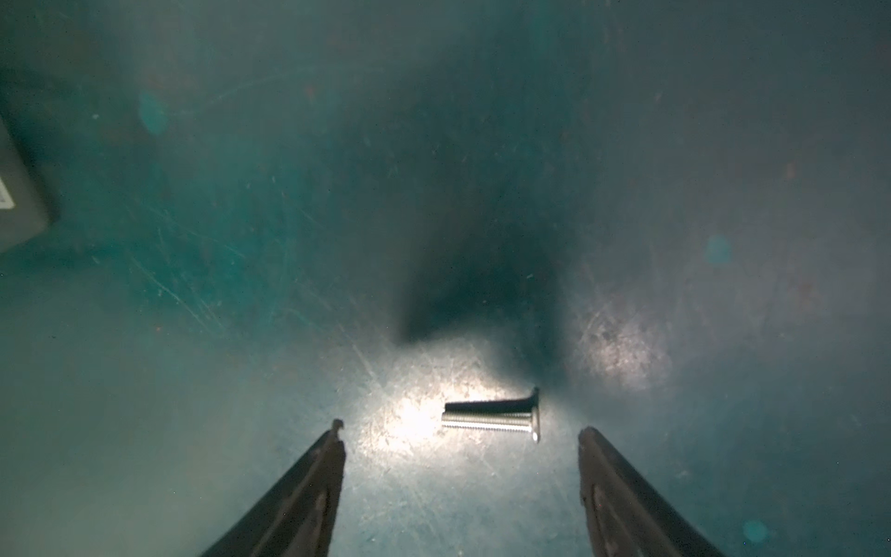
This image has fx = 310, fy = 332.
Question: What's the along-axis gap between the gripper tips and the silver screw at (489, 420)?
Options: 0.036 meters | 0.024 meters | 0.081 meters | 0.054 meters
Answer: 0.024 meters

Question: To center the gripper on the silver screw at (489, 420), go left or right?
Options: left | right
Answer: right

